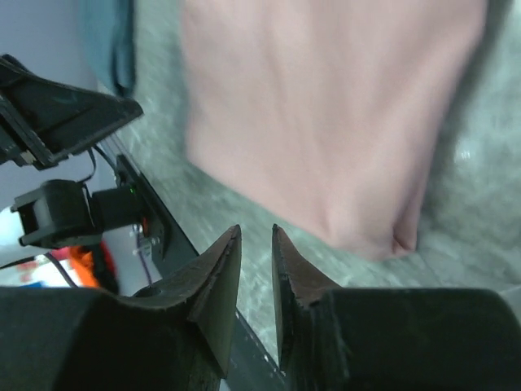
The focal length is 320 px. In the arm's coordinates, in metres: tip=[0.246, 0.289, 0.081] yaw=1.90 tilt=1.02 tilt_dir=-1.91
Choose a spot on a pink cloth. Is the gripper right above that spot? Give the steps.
Pink cloth: pixel (321, 98)
Going straight down, the gripper lands at: (334, 208)
Error right in the picture ≈ -0.021 m
Error up in the picture ≈ 0.059 m
Picture right, in the arm's axes = (cos(yaw), sin(yaw)) = (cos(1.90), sin(1.90)) = (-0.323, 0.946)
Picture up, in the arm's axes = (-sin(yaw), cos(yaw)) = (-0.946, -0.323)
Move = error right · picture right + error up · picture up = -0.021 · (-0.323, 0.946) + 0.059 · (-0.946, -0.323) = (-0.049, -0.039) m
Goal = tip + move = (0.246, 0.289) + (-0.049, -0.039) = (0.197, 0.250) m
Distance to move = √((-0.049)² + (-0.039)²) = 0.063 m
Lined up (within 0.02 m)? 0.063 ≥ 0.02, so no
